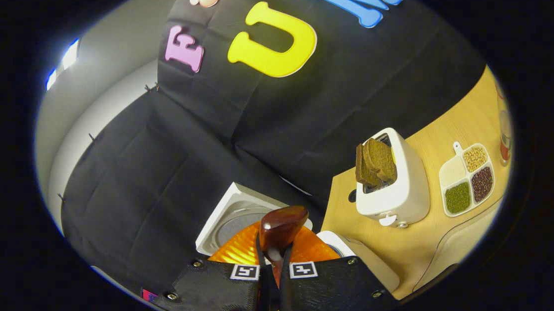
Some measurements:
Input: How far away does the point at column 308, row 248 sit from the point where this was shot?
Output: 8.9 cm
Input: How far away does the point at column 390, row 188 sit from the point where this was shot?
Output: 23.9 cm
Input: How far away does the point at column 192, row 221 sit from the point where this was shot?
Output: 67.0 cm
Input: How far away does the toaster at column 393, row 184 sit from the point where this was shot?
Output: 23.6 cm
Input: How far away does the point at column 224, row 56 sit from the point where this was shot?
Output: 51.0 cm
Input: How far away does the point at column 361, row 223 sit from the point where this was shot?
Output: 41.7 cm
